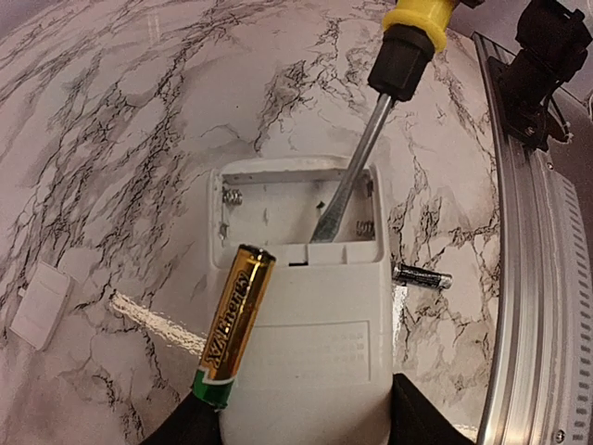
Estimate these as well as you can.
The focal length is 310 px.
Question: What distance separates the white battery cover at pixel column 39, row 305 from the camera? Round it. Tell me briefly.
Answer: 14 cm or so.

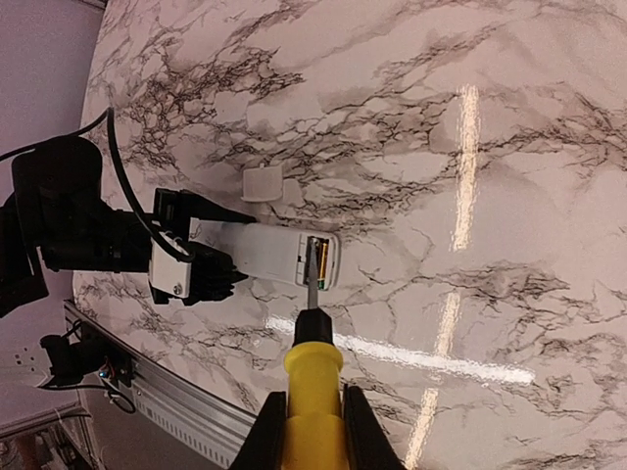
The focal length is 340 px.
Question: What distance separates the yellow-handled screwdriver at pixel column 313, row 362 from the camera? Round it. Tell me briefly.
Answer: 9 cm or so.

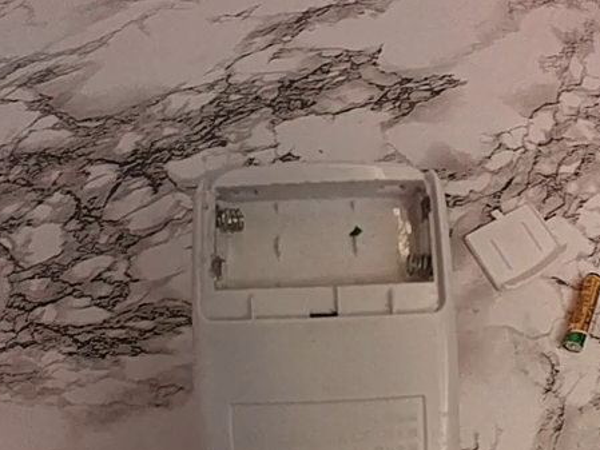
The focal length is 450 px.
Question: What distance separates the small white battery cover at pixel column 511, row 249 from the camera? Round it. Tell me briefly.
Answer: 21 cm or so.

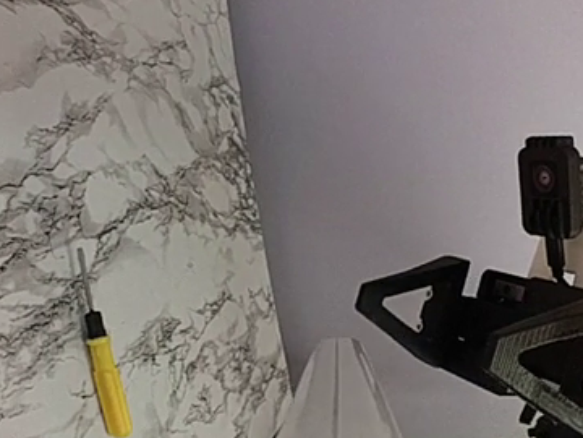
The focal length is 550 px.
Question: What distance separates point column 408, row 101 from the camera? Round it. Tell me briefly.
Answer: 80 cm or so.

